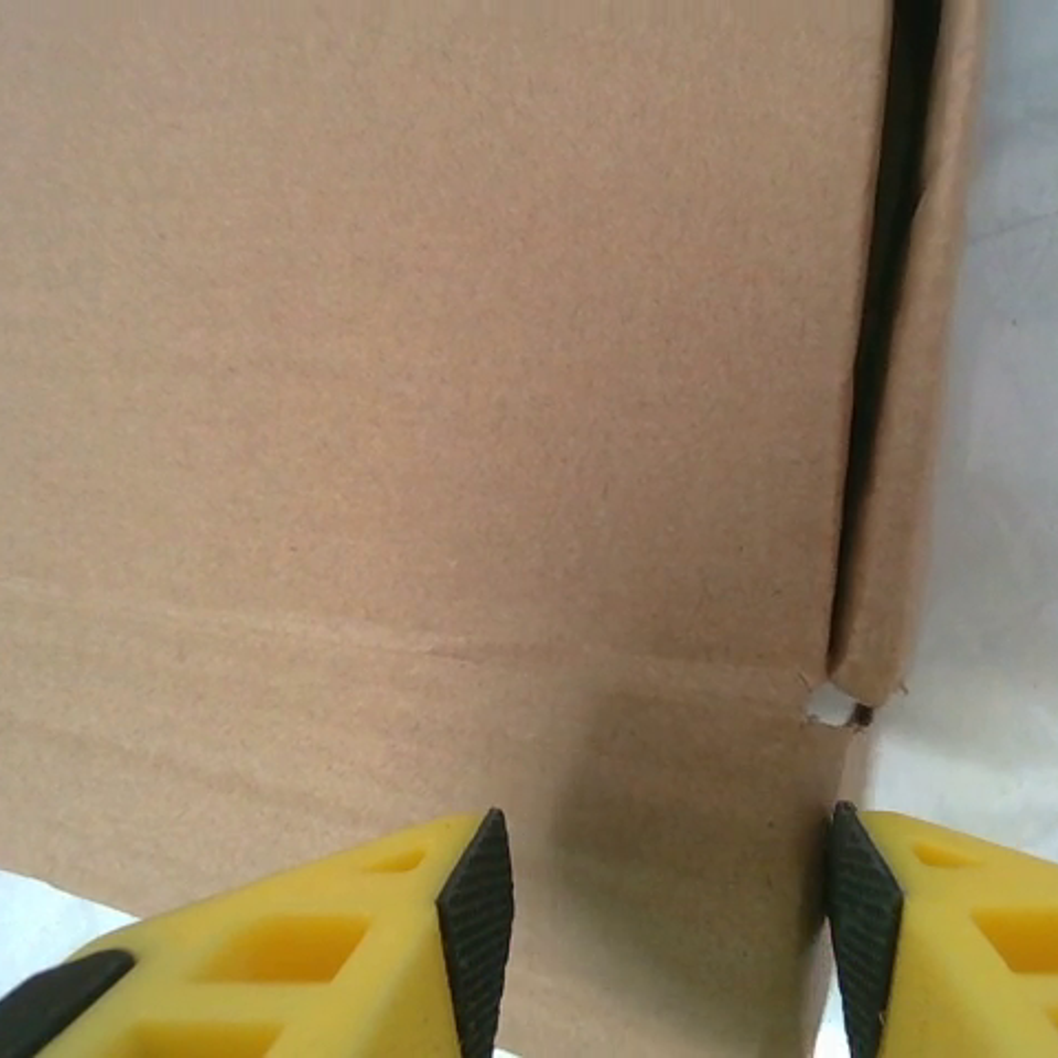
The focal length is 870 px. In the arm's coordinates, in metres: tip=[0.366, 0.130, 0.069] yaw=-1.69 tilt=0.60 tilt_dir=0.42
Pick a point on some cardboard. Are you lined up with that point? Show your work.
Cardboard: pixel (411, 380)
Spot straight below the gripper: (701, 825)
Offset right in the image ≈ -0.042 m
Offset up in the image ≈ 0.058 m
Image right, in the arm's axes = (cos(yaw), sin(yaw)) = (cos(-1.69), sin(-1.69)) = (-0.119, -0.993)
Image up, in the arm's axes = (-sin(yaw), cos(yaw)) = (0.993, -0.119)
Move = offset right × image right + offset up × image up = -0.042 × (-0.119, -0.993) + 0.058 × (0.993, -0.119) = (0.063, 0.035) m
Target = tip + move = (0.366, 0.130) + (0.063, 0.035) = (0.429, 0.165) m
Length of the move = √(0.063² + 0.035²) = 0.072 m
Lined up (within 0.02 m)? 0.072 ≥ 0.02, so no
